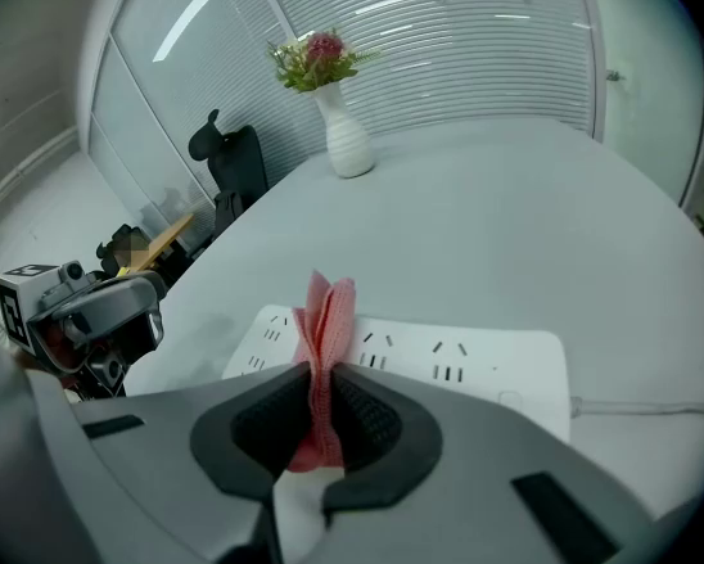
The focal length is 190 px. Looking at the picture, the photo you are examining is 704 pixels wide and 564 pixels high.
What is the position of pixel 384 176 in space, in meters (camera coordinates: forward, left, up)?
(0.366, -0.072, 0.214)

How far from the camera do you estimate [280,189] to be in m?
0.564

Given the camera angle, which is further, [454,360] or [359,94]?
[359,94]

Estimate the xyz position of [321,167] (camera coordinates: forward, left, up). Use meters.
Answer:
(0.580, 0.094, 0.384)

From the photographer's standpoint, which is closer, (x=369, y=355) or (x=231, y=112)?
(x=369, y=355)

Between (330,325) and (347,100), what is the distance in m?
0.896

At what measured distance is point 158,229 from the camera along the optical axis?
171.7 centimetres

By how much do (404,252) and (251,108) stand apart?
109.0 cm

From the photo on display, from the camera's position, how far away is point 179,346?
0.213 meters

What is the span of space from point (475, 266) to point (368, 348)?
0.130 metres

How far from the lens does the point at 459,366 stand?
0.097 metres

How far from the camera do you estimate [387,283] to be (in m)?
0.190

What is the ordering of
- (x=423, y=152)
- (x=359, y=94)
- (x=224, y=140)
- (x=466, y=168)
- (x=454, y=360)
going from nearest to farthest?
(x=454, y=360), (x=466, y=168), (x=423, y=152), (x=359, y=94), (x=224, y=140)

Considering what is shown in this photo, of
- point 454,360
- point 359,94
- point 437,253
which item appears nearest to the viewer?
point 454,360

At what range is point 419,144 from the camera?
1.503ft

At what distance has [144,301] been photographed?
0.100m

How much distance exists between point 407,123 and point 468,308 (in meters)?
0.807

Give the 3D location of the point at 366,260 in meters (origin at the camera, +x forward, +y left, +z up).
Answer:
(0.220, -0.017, 0.025)

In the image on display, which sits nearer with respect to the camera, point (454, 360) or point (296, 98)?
point (454, 360)

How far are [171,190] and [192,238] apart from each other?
0.578 m

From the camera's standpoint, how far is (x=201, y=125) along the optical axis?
733 mm

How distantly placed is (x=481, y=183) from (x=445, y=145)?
0.780 ft

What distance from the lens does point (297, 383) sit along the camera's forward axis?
3.38 inches
